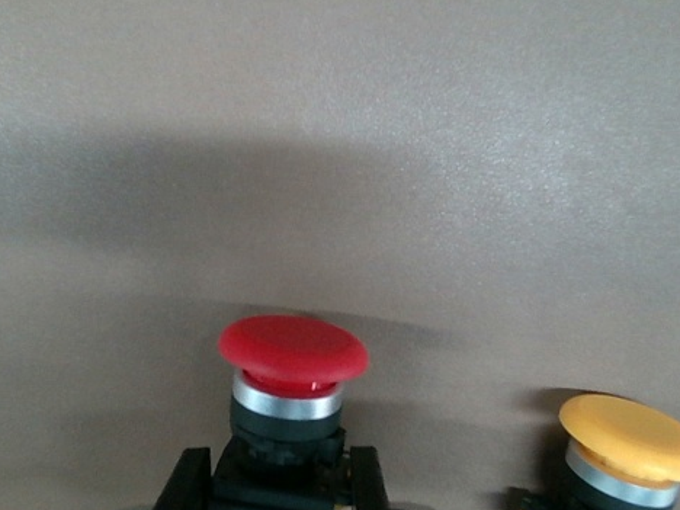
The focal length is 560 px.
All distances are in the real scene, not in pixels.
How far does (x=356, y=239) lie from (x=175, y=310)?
0.194ft

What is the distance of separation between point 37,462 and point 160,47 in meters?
0.14

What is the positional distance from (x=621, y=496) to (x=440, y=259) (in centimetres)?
7.8

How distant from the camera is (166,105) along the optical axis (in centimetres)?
15.9

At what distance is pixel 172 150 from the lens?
6.34 inches

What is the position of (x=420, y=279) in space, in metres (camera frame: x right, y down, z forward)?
(0.023, 0.007, 0.166)

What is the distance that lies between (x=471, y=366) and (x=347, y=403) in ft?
0.13

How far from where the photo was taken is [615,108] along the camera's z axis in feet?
0.52

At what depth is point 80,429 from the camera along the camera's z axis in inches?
6.92

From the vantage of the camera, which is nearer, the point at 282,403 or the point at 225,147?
the point at 282,403

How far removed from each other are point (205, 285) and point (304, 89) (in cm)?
6.4

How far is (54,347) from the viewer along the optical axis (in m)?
0.17

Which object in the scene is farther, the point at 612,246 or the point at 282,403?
the point at 612,246

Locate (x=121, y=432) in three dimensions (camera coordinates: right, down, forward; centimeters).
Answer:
(-7.0, 5.7, 17.6)

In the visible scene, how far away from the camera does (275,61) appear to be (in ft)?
0.51

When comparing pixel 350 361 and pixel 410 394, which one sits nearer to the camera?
pixel 350 361

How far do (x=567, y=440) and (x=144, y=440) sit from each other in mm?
133

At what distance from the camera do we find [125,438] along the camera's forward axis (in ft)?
0.58

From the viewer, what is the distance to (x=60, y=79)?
0.520ft

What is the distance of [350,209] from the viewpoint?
0.16 meters

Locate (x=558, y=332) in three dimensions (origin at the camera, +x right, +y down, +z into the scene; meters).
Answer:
(0.064, 0.023, 0.168)
